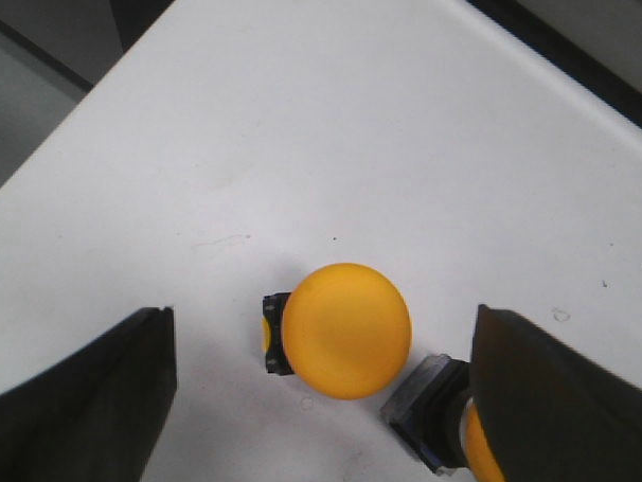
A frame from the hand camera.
### Give me the depth of the yellow button at pixel (346, 331).
151 mm

### Give me the depth of the surface at (598, 407).
76 mm

### Give me the depth of the surface at (150, 385).
102 mm

### Give me the depth of the surface at (48, 360).
199 mm

### Give me the depth of the surface at (311, 17).
254 mm

